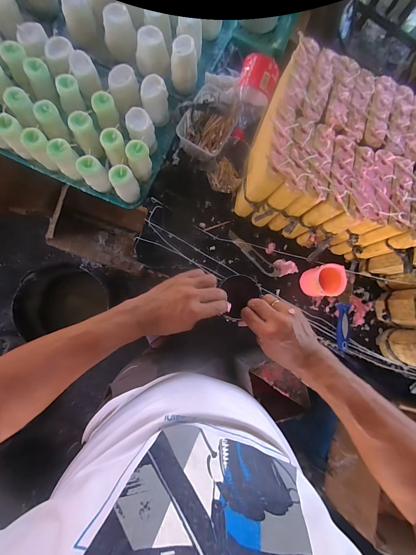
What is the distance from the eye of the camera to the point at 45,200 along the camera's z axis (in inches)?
51.26

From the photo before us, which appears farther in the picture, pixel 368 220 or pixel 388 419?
pixel 368 220

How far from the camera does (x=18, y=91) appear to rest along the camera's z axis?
58.2 centimetres

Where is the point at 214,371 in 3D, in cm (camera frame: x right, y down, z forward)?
(3.1, 48.7, 134.7)

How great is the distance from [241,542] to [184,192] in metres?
0.65

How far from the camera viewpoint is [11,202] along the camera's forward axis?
1.22 m

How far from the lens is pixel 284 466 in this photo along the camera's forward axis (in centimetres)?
27.7

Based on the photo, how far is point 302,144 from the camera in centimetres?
51.5

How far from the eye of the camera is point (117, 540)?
16.5cm

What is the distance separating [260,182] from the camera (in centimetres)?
54.2

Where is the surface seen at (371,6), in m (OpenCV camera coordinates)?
(1.007, -1.671, 1.598)

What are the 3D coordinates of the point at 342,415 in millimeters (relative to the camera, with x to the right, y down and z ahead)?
(189, 193, 364)

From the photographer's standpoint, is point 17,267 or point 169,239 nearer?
point 169,239

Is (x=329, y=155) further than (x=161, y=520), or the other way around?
(x=329, y=155)

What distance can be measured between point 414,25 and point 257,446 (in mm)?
2840

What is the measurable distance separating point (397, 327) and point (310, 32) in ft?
6.59

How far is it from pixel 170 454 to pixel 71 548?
0.334 ft

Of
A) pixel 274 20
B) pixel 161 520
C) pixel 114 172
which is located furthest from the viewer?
pixel 274 20

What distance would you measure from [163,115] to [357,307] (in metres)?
0.74

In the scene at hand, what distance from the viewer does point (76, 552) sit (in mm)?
154

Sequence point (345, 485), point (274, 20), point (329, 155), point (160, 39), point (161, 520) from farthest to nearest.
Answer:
point (274, 20) > point (345, 485) > point (160, 39) > point (329, 155) > point (161, 520)

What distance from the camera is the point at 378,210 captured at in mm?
524

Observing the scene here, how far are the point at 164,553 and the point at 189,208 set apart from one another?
0.63 metres
